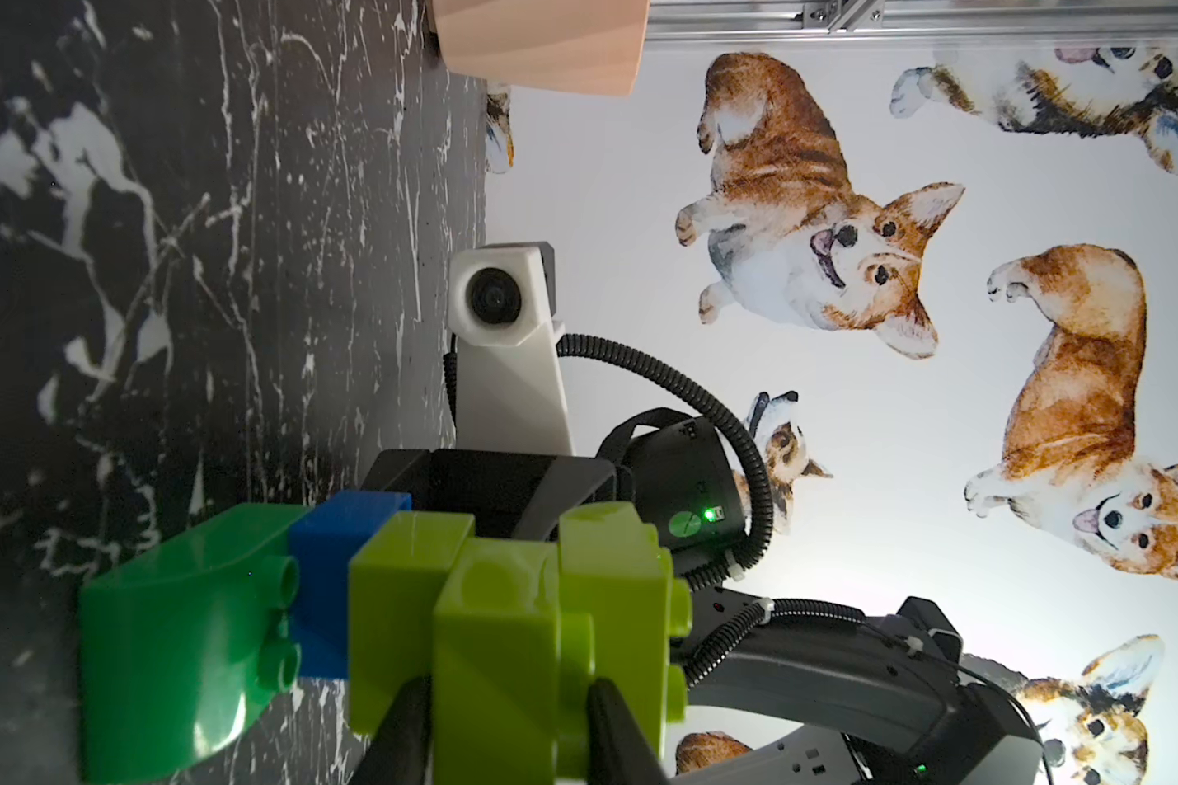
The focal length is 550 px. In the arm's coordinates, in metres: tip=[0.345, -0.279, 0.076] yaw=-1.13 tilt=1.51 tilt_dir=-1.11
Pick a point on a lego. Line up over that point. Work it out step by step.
Lego: at (188, 650)
Going straight down, the gripper lands at: (223, 693)
Gap right in the picture ≈ -0.002 m
Gap up in the picture ≈ 0.012 m
Picture right, in the arm's axes = (cos(yaw), sin(yaw)) = (cos(-1.13), sin(-1.13)) = (0.427, -0.904)
Picture up, in the arm's axes = (-sin(yaw), cos(yaw)) = (0.904, 0.427)
Move = gap right × picture right + gap up × picture up = -0.002 × (0.427, -0.904) + 0.012 × (0.904, 0.427) = (0.010, 0.007) m
Goal = tip + move = (0.345, -0.279) + (0.010, 0.007) = (0.355, -0.272) m
Length of the move = √(0.010² + 0.007²) = 0.012 m
Lined up before moving (within 0.02 m)? 0.012 < 0.02, so yes
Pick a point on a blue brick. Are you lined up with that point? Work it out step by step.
Blue brick: at (347, 519)
Going straight down, the gripper lands at: (223, 693)
Gap right in the picture ≈ 0.030 m
Gap up in the picture ≈ 0.014 m
Picture right, in the arm's axes = (cos(yaw), sin(yaw)) = (cos(-1.13), sin(-1.13)) = (0.427, -0.904)
Picture up, in the arm's axes = (-sin(yaw), cos(yaw)) = (0.904, 0.427)
Move = gap right × picture right + gap up × picture up = 0.030 × (0.427, -0.904) + 0.014 × (0.904, 0.427) = (0.025, -0.021) m
Goal = tip + move = (0.345, -0.279) + (0.025, -0.021) = (0.370, -0.300) m
Length of the move = √(0.025² + (-0.021)²) = 0.033 m
Lined up (within 0.02 m)? 0.033 ≥ 0.02, so no
